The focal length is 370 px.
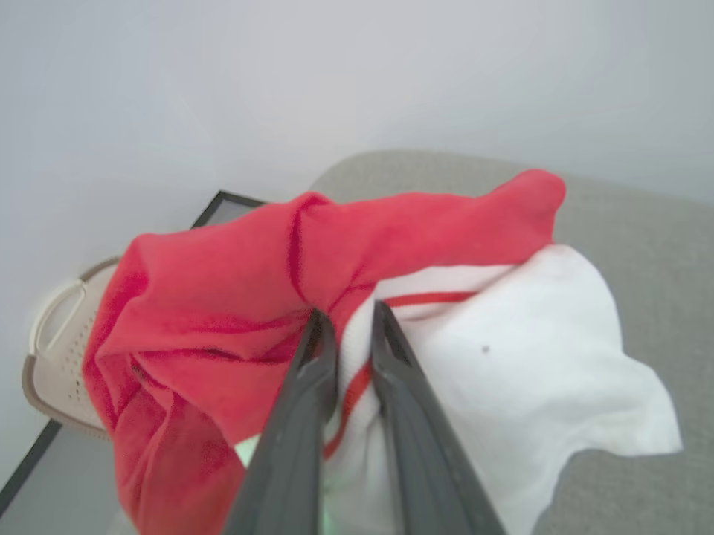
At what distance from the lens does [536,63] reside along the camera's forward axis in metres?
0.35

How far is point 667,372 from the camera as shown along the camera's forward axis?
0.23 metres

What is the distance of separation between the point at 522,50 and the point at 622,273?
22.7cm

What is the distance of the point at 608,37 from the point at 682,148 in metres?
0.14

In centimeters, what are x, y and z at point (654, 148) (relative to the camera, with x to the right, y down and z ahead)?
(30.3, -12.1, 36.1)

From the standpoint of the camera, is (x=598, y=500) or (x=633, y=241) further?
(x=633, y=241)

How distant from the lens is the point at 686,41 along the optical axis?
0.933 feet

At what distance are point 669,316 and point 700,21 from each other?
0.24 meters

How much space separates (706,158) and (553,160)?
0.14 metres

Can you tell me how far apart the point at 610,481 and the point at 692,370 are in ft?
0.33

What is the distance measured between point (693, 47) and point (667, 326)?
237 millimetres

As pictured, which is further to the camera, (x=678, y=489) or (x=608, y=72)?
(x=608, y=72)

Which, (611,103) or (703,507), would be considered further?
(611,103)

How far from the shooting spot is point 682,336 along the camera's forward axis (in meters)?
0.25

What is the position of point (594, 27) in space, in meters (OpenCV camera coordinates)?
(0.206, -0.209, 0.304)

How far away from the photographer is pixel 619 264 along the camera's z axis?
0.28 metres

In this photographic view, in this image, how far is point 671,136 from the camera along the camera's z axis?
346mm

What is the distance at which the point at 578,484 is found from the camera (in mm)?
195

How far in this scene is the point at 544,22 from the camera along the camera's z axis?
31.7 centimetres

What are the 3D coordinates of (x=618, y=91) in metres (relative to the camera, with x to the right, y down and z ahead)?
(0.247, -0.167, 0.335)

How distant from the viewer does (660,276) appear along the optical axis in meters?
0.28
